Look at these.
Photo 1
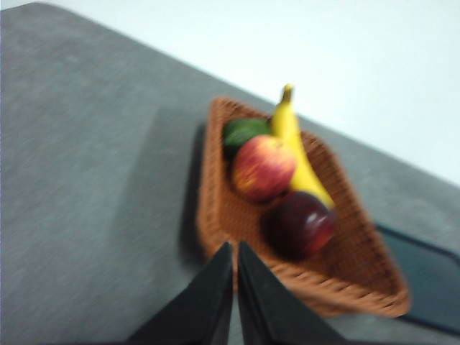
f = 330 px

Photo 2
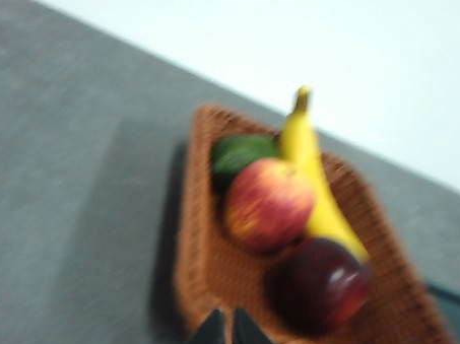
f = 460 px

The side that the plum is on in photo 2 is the right.
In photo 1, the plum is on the right.
